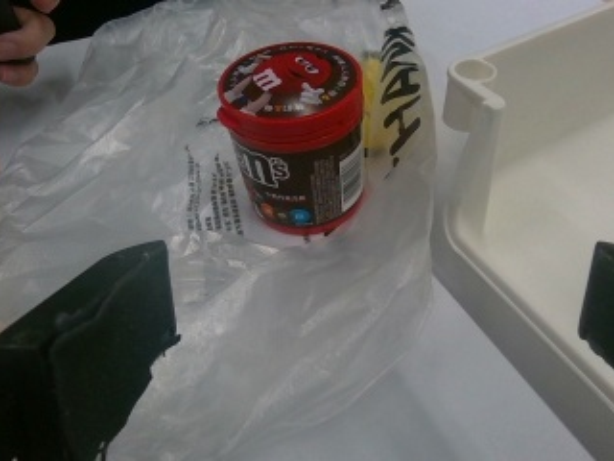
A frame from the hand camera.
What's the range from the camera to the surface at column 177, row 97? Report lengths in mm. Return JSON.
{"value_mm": 251}
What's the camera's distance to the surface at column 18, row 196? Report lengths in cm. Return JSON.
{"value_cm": 20.1}
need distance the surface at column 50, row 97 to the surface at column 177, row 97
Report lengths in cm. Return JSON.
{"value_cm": 14.5}
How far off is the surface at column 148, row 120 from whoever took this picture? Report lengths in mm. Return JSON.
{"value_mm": 228}
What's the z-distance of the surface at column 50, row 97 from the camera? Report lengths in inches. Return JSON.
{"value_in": 13.0}
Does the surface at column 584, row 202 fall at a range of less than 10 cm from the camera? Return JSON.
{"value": false}
